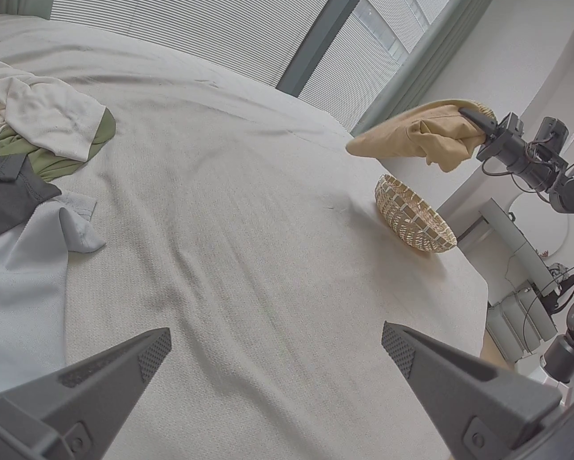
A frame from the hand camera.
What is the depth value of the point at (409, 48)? Roughly 1318 mm.
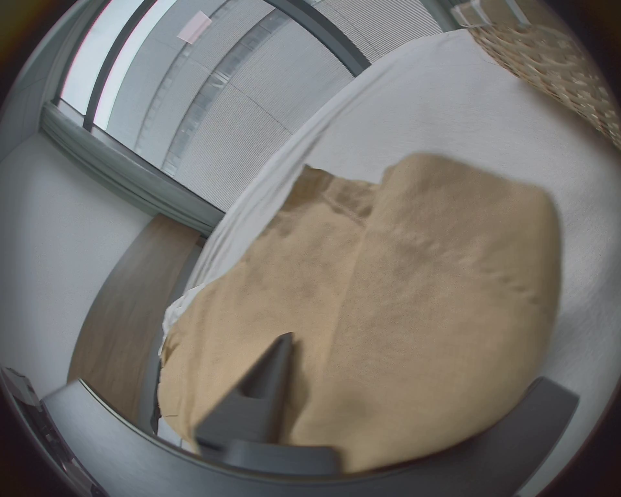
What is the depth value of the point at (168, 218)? Roughly 1054 mm.
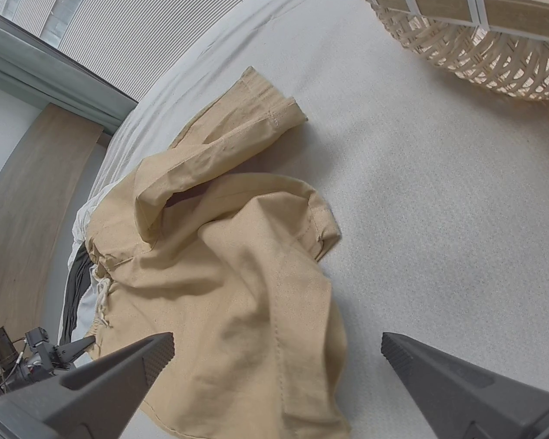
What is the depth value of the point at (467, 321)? Roughly 78 mm.
